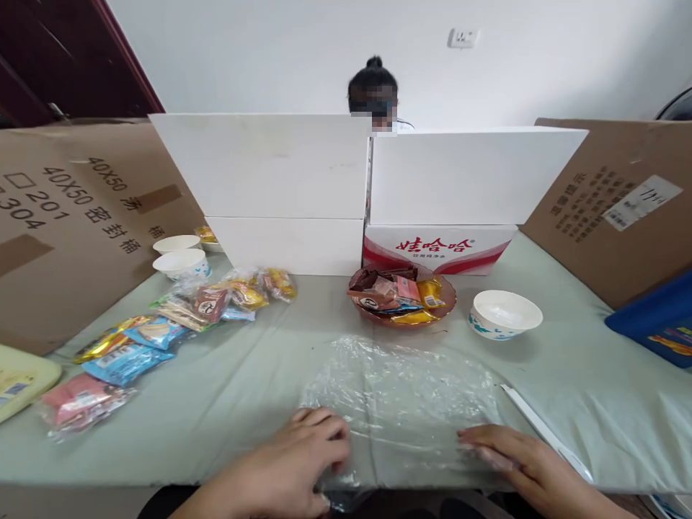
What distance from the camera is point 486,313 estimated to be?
42.0cm

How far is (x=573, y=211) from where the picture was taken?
0.614 m

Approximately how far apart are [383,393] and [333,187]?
0.474 metres

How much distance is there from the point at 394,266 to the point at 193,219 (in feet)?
2.217

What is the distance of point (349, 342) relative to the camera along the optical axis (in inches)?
16.97

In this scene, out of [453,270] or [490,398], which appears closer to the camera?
[490,398]

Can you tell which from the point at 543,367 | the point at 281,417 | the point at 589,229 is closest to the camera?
the point at 281,417

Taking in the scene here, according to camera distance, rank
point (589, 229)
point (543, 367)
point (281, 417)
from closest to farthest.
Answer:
point (281, 417) → point (543, 367) → point (589, 229)

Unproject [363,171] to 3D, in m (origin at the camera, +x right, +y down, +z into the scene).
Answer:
(0.031, -0.204, 0.402)

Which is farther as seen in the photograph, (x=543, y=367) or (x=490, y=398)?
(x=543, y=367)

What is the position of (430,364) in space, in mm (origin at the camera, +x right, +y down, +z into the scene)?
(151, 247, 395)

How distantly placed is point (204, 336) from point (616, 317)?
876 mm

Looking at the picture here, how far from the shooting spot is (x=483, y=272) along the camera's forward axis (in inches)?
23.81

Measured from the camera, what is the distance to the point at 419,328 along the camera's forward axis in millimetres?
458

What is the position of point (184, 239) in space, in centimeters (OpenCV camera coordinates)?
(-47.2, -7.5, 67.3)

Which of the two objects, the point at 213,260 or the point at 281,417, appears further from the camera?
the point at 213,260

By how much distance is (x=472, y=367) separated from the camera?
38.6cm

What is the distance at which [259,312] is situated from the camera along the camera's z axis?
508 millimetres

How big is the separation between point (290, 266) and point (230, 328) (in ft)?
0.715

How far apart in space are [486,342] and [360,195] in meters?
0.448

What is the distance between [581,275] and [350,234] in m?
0.626

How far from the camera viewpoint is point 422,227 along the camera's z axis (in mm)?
509

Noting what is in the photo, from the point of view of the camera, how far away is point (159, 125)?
37.3 centimetres
